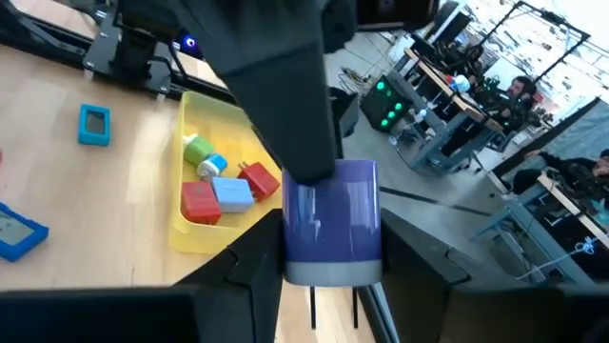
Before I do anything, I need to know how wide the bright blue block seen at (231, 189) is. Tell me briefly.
Probably around 2.0 inches.

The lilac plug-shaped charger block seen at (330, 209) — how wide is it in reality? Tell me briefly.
Approximately 1.1 inches.

